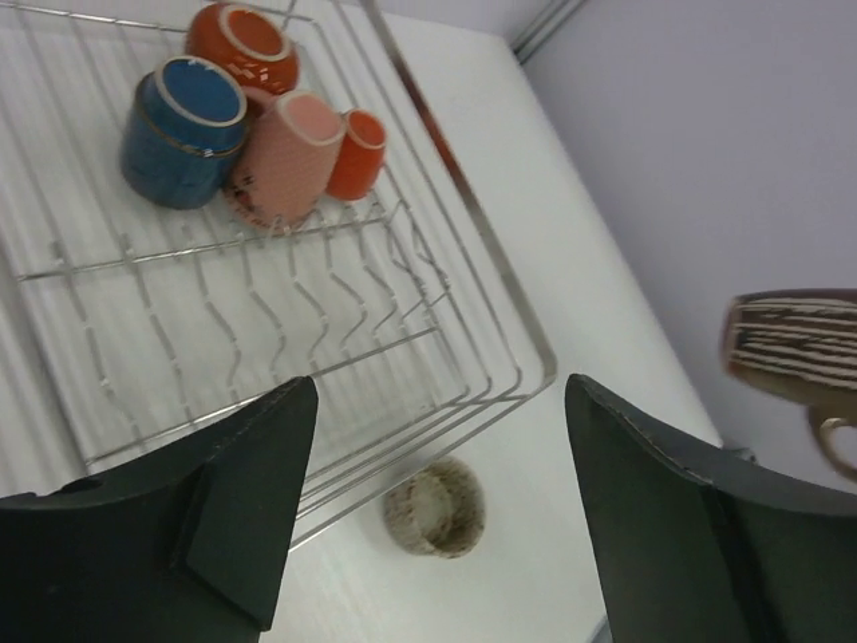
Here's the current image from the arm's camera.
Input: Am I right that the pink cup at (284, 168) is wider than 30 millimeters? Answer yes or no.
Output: yes
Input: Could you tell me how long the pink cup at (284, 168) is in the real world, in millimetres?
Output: 99 millimeters
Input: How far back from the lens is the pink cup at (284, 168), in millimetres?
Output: 339 millimeters
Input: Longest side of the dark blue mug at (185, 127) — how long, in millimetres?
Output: 94 millimeters
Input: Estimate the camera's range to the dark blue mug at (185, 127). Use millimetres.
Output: 298 millimeters
